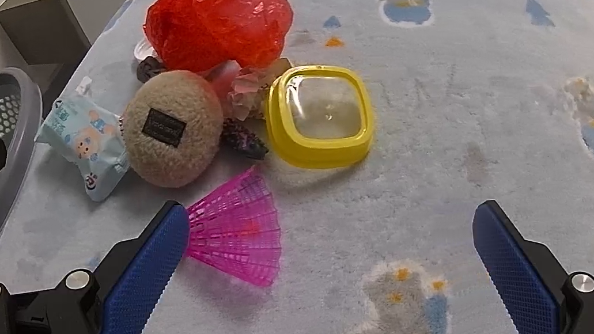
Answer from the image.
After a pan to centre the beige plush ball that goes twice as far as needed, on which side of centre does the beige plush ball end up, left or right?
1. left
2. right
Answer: 2
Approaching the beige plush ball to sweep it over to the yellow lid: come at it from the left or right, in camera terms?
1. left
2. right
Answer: 1
